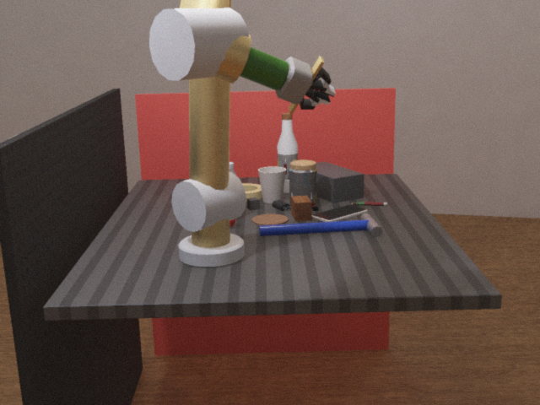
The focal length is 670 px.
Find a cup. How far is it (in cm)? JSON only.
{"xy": [272, 183], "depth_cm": 184.8}
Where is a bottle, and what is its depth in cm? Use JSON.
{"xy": [287, 148], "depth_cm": 194.2}
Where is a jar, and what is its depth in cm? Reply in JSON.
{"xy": [304, 180], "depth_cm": 177.2}
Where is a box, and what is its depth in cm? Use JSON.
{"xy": [338, 183], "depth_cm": 185.0}
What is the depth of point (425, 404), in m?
2.120
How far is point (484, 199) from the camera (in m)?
4.045
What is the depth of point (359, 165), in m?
2.287
